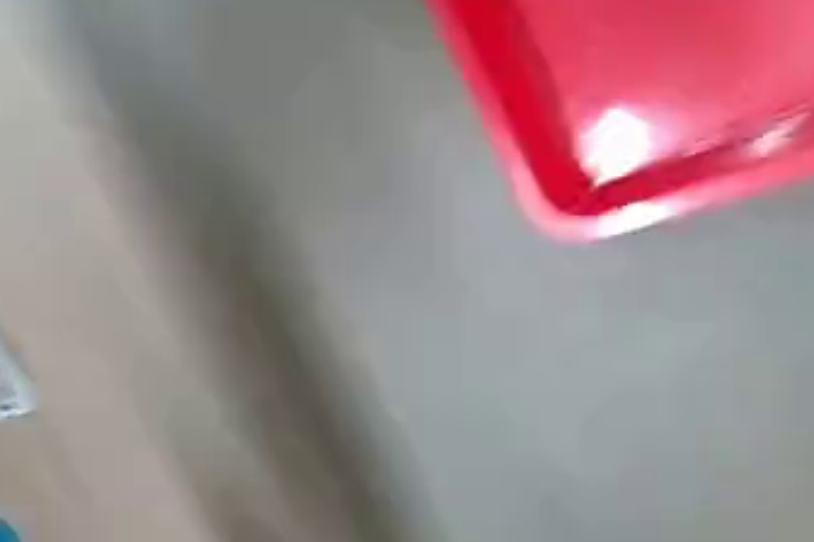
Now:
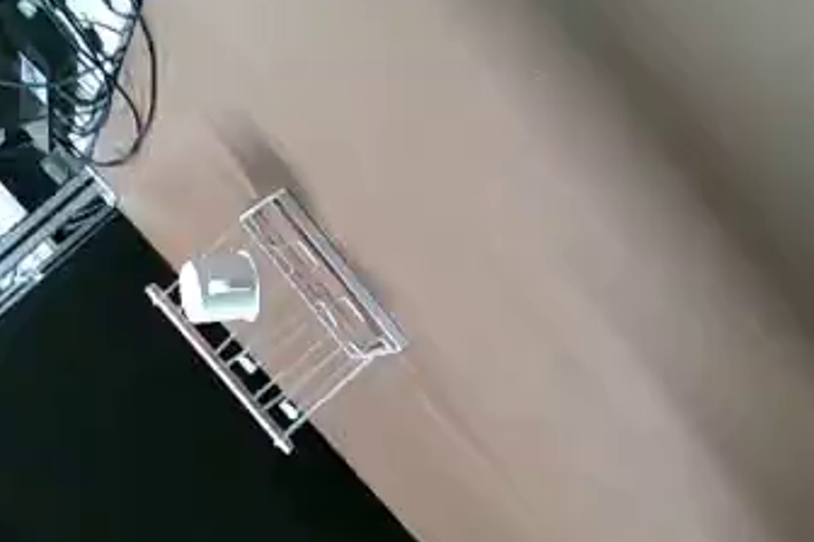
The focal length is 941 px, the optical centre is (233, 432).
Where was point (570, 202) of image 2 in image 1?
[153, 304]
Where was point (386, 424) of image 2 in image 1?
[12, 482]
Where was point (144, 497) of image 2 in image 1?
out of view
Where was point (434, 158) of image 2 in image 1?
[65, 253]
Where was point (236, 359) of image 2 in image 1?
out of view
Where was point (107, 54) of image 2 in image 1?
out of view
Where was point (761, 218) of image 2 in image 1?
[264, 336]
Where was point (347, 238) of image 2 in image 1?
out of view
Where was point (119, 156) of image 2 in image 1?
out of view
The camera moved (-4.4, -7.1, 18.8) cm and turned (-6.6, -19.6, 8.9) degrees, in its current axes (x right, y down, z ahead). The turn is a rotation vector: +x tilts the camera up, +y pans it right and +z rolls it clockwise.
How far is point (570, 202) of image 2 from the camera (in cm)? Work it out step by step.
Match in image 1: (153, 304)
Lens distortion: small
With the camera's turn undone = (153, 304) rotated by (6.6, 19.6, -8.9) degrees = (452, 175)
Shift in x = 452 − 570 = -118 px
Pixels from centre = 452 − 233 = 219 px
Depth = (focal length × move right − pixels from centre × move ahead) / shift = (941 × (-4.4) − 219 × 18.8) / (-118) = (-4140.4 − 4117.2) / (-118) = -8257.6 / (-118) = 70.0 cm
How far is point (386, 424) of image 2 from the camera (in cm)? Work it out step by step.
Match in image 1: (12, 482)
Lens distortion: small
With the camera's turn undone = (12, 482) rotated by (6.6, 19.6, -8.9) degrees = (339, 381)
Shift in x = 339 − 386 = -47 px
Pixels from centre = 339 − 233 = 106 px
Depth = (focal length × move right − pixels from centre × move ahead) / shift = (941 × (-4.4) − 106 × 18.8) / (-47) = (-4140.4 − 1992.8) / (-47) = -6133.2 / (-47) = 130.5 cm
